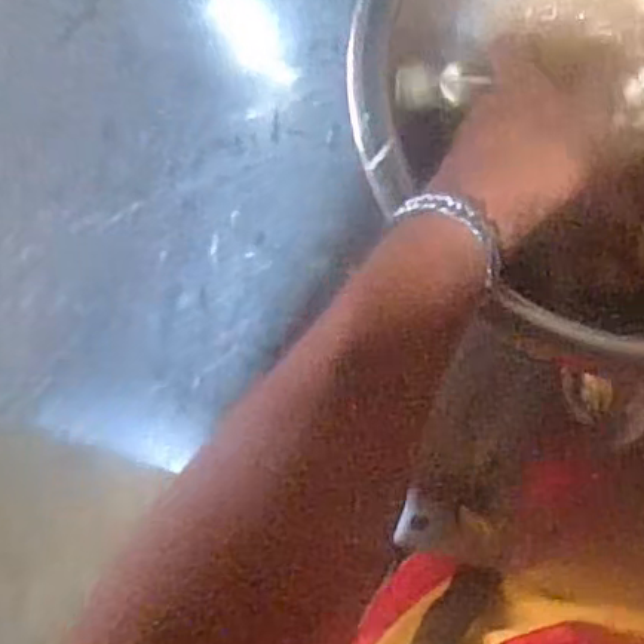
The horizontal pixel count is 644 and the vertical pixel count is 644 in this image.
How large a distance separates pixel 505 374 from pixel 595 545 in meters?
0.106

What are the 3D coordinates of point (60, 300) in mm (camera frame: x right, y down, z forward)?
(-154, -14, 556)

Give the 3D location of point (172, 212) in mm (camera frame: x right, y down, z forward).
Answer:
(-87, -66, 542)

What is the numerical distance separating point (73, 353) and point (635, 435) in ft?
1.093

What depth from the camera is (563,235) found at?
1.439 ft

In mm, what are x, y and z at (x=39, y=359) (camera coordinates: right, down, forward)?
(-165, 22, 553)

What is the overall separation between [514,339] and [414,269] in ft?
0.572

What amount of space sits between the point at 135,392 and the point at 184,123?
165 millimetres

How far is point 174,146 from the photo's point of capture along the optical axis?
547 mm

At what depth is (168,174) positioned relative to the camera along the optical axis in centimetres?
54.5

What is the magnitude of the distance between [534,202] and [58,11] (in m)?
0.359

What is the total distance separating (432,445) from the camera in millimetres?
491

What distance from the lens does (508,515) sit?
0.486 meters

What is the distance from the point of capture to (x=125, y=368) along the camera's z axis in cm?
54.0

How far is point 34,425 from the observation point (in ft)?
1.839

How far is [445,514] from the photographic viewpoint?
49.1 centimetres

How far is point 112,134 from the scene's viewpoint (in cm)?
56.0

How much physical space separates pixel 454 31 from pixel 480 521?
27.5 cm
